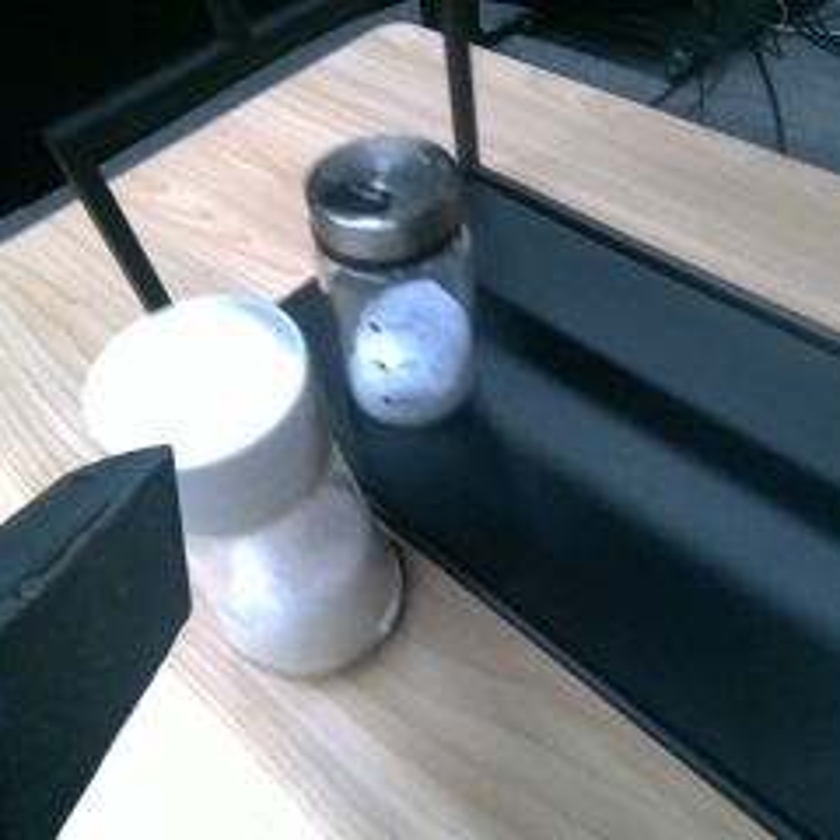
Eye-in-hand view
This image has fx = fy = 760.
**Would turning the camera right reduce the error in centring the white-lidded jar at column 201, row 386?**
No

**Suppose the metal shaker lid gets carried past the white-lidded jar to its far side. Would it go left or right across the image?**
Left

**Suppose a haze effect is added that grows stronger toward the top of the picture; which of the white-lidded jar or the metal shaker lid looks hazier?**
The metal shaker lid

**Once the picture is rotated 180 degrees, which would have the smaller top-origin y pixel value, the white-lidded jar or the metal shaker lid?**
The white-lidded jar

